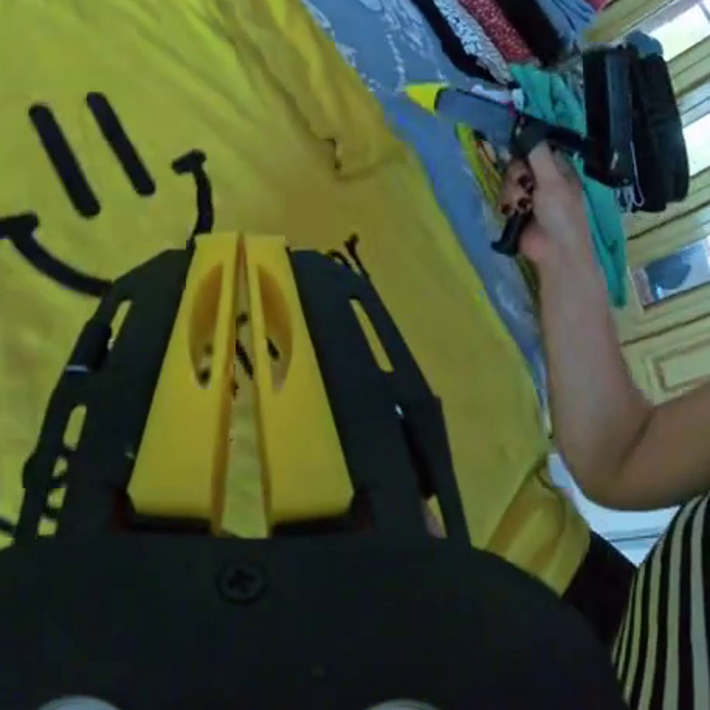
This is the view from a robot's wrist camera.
Q: Camera-to-surface at (84, 175) range (cm)?
A: 12.8
Q: The surface at (379, 8) further away than the surface at (361, 185)?
A: yes
Q: At what distance from the camera does the surface at (408, 248) appear (cm)?
A: 27.9
Q: Is it more than 7.9 cm from the camera to the surface at (10, 312)?
A: yes
